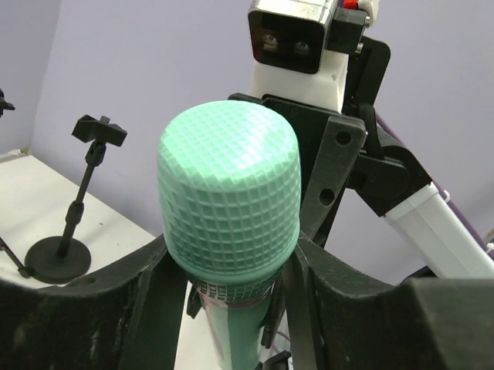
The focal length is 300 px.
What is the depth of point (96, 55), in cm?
67.2
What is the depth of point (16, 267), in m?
0.53
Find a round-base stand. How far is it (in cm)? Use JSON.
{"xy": [50, 269], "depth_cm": 54.5}
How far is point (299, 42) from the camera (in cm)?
15.6
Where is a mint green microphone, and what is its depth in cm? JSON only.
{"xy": [228, 157], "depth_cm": 7.9}
